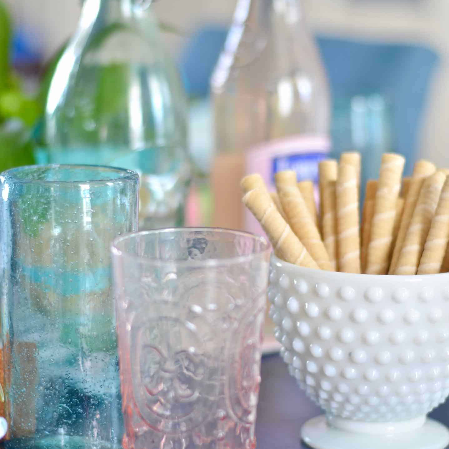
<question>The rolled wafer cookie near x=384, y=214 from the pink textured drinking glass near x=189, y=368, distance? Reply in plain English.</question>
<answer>~159 mm</answer>
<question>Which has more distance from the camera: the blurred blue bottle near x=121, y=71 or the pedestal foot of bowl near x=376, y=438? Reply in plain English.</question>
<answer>Looks like the blurred blue bottle.</answer>
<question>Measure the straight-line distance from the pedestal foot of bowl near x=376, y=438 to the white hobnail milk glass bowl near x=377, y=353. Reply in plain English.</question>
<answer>It's about 55 mm.</answer>
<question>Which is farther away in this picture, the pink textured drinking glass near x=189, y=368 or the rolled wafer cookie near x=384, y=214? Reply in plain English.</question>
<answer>That's the rolled wafer cookie.</answer>
